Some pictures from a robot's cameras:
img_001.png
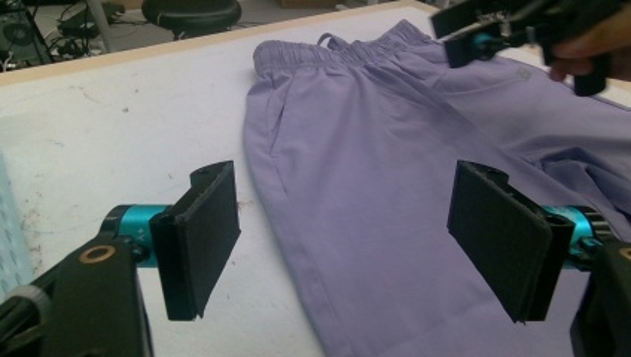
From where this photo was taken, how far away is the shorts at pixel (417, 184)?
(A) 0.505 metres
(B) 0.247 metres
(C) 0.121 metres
B
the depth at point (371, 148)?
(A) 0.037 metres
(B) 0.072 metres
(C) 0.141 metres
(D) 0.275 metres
D
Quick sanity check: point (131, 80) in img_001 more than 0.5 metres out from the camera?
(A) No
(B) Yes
A
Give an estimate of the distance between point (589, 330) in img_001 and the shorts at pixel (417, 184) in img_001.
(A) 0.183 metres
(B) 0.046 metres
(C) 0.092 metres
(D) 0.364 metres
A
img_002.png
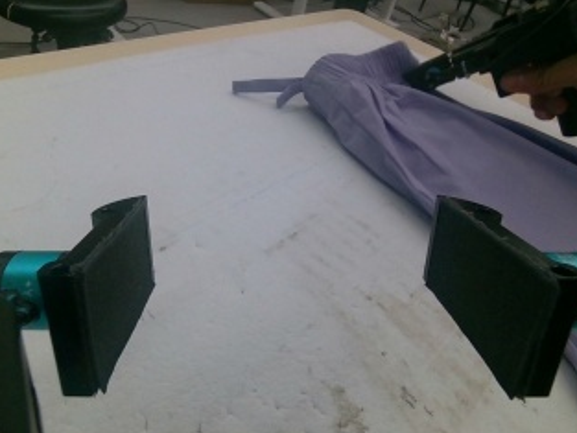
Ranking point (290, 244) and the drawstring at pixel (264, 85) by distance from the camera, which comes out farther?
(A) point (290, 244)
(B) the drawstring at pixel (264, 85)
B
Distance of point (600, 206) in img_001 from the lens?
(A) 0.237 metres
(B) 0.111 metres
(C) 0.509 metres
A
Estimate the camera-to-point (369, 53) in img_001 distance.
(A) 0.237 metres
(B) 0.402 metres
B
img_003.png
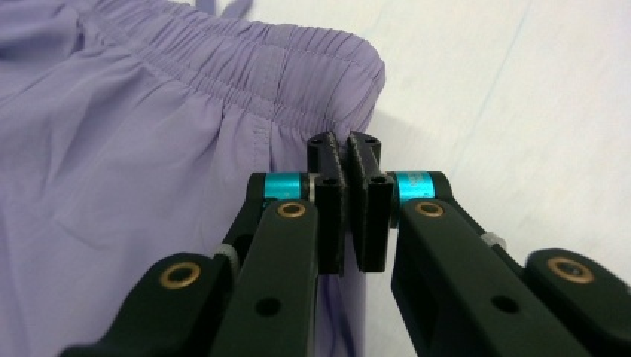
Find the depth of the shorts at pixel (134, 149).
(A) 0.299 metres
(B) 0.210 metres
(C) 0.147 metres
C
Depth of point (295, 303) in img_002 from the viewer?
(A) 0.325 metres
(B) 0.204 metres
B
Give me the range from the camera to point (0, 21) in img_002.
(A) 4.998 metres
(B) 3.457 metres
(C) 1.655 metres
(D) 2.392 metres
C
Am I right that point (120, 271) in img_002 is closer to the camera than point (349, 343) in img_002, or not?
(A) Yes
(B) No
A
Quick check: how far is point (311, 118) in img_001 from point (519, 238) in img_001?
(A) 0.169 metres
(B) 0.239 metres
B
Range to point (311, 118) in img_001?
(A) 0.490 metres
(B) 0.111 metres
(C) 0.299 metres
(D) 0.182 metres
C
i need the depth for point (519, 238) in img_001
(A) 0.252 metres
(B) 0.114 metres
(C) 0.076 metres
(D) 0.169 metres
C
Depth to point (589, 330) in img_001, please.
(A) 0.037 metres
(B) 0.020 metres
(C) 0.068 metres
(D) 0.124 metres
C
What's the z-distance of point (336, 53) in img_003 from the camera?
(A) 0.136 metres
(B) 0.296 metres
A
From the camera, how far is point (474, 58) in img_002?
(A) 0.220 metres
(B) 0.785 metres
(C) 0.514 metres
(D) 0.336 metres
D
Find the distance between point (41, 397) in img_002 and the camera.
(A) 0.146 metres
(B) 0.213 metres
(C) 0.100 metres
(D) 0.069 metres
A
